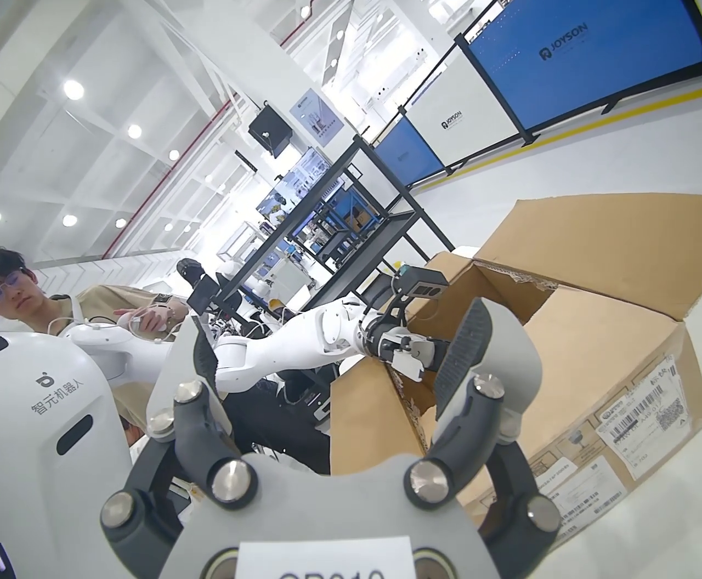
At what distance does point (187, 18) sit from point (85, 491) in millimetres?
5671

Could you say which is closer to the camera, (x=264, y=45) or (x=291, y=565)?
(x=291, y=565)

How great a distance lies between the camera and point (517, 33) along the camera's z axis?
1.76 metres

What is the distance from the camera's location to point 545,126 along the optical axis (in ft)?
7.34

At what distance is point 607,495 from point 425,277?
28.9 cm

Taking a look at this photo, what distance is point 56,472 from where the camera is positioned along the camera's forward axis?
0.990 feet

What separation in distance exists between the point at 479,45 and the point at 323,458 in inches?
126.49

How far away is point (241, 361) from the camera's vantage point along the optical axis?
0.56m

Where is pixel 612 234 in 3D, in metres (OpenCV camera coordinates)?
(0.287, -0.064, 0.258)

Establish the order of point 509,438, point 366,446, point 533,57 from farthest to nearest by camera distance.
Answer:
point 533,57, point 366,446, point 509,438

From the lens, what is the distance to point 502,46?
1918 mm

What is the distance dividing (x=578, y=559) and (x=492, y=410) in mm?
352

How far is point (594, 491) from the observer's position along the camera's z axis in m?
0.22

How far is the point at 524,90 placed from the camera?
82.24 inches

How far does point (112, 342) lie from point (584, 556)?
77.2cm

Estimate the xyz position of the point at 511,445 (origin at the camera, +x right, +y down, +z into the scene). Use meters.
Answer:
(0.053, 0.046, 0.080)

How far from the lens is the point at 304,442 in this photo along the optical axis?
1054 millimetres

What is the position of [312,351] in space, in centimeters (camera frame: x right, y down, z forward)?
(-5.4, 11.3, 52.3)

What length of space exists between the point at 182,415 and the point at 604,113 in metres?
3.04

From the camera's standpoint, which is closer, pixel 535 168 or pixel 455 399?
pixel 455 399

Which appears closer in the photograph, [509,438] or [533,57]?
[509,438]

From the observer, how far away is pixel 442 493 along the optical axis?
5.7 centimetres

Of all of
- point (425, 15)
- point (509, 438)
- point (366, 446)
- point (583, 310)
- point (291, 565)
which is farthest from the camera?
point (425, 15)
